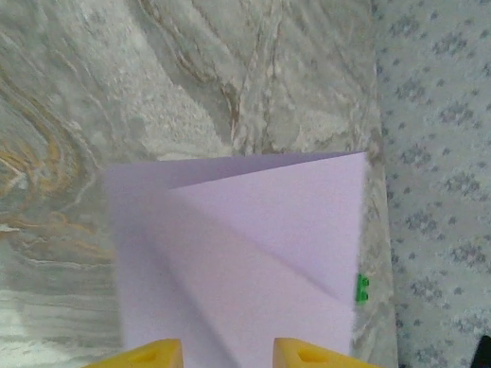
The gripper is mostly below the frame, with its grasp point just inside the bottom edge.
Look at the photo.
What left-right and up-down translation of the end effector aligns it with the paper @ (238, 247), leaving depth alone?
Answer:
Right: 0.4cm / up: 1.2cm
